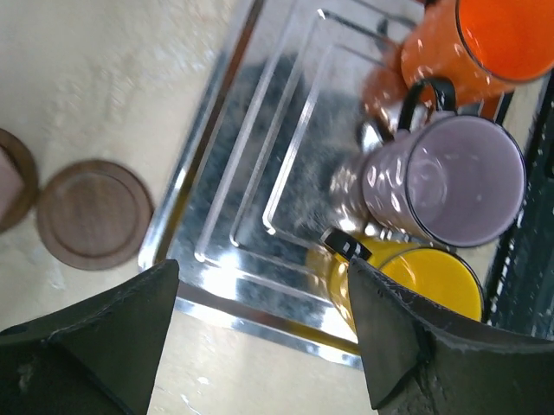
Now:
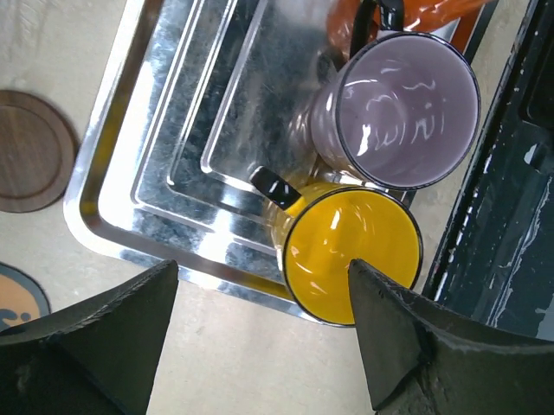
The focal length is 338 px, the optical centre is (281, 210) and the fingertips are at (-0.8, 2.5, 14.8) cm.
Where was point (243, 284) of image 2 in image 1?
[302, 337]
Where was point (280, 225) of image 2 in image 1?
[337, 279]
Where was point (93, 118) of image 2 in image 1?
[169, 183]
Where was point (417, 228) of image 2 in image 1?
[477, 281]
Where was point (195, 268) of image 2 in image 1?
[257, 322]
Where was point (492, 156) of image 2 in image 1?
[523, 211]
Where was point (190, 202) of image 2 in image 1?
[252, 258]
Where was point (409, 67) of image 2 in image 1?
[461, 143]
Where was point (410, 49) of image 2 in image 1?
[465, 128]
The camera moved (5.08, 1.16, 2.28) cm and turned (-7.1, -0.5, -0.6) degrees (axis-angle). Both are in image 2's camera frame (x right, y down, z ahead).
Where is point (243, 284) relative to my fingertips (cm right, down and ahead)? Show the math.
Same point in image 1: (302, 337)
Lens distortion: small
Without the rotation = (302, 337) rotated by (7.1, 0.5, 0.6) degrees = (303, 291)
Disparity in x = 303 - 243 = 60 px
Pixels from centre = 303 - 281 = 22 px
Depth = (focal length * move right - pixels from centre * move ahead) / disparity = (338 * 5.08 - 22 * 2.28) / 60 = (1717.04 - 50.16) / 60 = 1666.88 / 60 = 27.8 cm
Right of the camera = (x - centre x) * depth / focal length = (243 - 281) * 27.8 / 338 = -3.1 cm
Down from the camera = (y - centre y) * depth / focal length = (284 - 210) * 27.8 / 338 = 6.1 cm
From the fingertips = (right, down, depth) - fingertips = (-3.1, 6.1, 27.8) - (-0.8, 2.5, 14.8) = (-2.3, 3.6, 13.0) cm
Between the fingers? no
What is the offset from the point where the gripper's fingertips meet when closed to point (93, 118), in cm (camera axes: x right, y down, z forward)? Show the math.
Same point in image 1: (169, 183)
Lens distortion: small
Without the rotation = (169, 183) rotated by (7.1, 0.5, 0.6) degrees = (171, 139)
Disparity in x = 171 - 93 = 78 px
Pixels from centre = 171 - 281 = -110 px
Depth = (focal length * move right - pixels from centre * move ahead) / disparity = (338 * 5.08 - (-110) * 2.28) / 78 = (1717.04 - (-250.8)) / 78 = 1967.84 / 78 = 25.2 cm
Right of the camera = (x - centre x) * depth / focal length = (93 - 281) * 25.2 / 338 = -14.0 cm
Down from the camera = (y - centre y) * depth / focal length = (118 - 210) * 25.2 / 338 = -6.9 cm
From the fingertips = (right, down, depth) - fingertips = (-14.0, -6.9, 25.2) - (-0.8, 2.5, 14.8) = (-13.2, -9.4, 10.4) cm
Between the fingers? no
